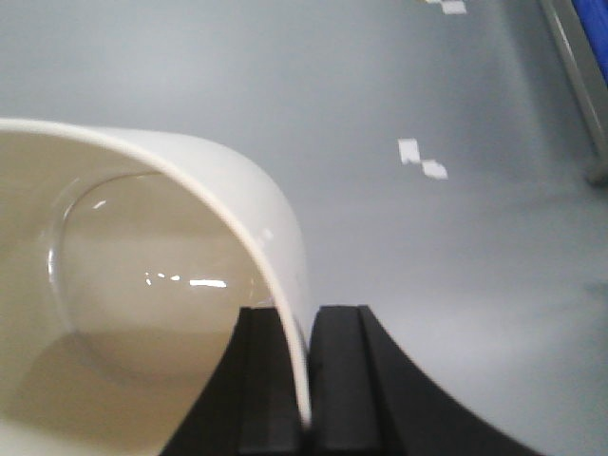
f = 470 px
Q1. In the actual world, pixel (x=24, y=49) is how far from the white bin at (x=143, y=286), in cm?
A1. approximately 217.1 centimeters

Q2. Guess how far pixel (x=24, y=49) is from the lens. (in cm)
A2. approximately 193.0 centimeters

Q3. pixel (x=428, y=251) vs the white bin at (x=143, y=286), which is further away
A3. pixel (x=428, y=251)

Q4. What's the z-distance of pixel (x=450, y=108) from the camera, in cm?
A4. approximately 105.0 centimeters

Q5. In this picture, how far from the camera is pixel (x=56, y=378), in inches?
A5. approximately 6.7 inches

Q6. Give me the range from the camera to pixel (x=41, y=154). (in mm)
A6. approximately 138 millimeters

